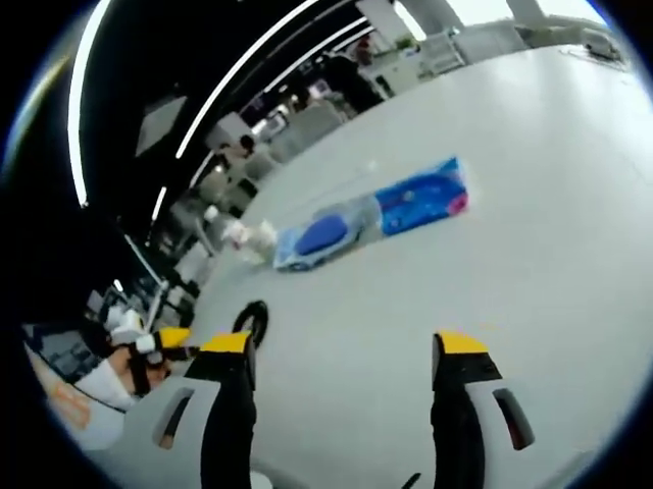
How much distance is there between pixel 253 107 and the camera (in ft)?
9.488

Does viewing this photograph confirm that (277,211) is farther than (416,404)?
Yes

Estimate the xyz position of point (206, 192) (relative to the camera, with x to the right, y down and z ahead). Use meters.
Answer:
(-2.970, -1.044, 4.165)

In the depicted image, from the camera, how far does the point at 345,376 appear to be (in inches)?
7.50

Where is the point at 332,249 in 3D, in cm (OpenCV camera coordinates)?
(-1.0, 1.7, 33.6)

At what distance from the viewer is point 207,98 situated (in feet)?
9.952

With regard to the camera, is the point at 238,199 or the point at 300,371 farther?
the point at 238,199

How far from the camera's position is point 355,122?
835 mm

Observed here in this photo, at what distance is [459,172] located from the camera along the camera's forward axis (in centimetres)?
23.6

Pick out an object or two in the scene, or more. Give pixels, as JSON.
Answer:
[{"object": "cable", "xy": [251, 320]}]

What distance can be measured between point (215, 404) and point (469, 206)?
285 millimetres

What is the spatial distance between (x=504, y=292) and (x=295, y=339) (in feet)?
0.835

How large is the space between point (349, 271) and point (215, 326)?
1.311ft

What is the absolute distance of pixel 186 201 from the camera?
3978mm

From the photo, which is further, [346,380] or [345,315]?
[345,315]

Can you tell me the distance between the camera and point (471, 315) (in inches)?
6.10

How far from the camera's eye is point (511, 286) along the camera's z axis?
14.3 centimetres

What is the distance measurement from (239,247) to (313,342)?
29.6 cm
